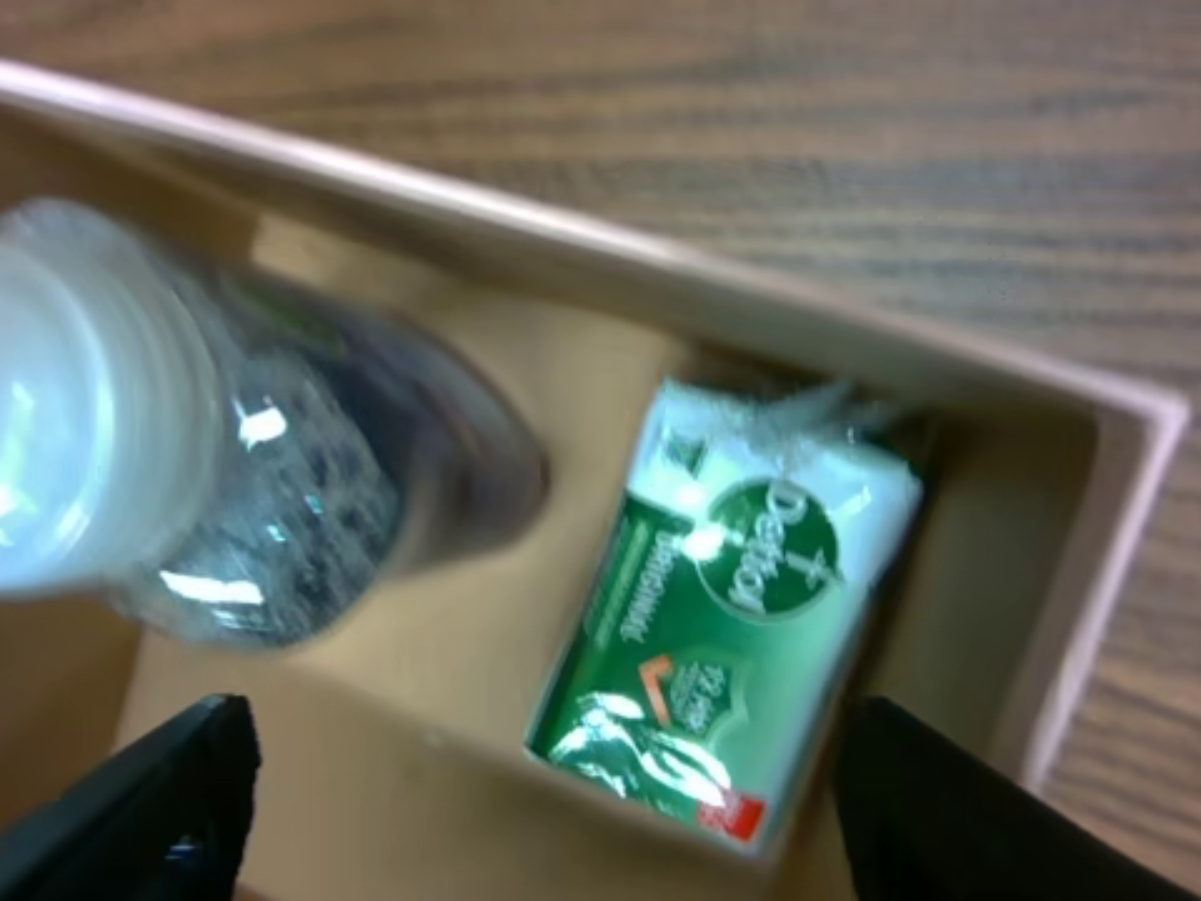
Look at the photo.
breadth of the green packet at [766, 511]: 51 mm
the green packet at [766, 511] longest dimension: 92 mm
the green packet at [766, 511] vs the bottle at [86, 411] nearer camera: the bottle
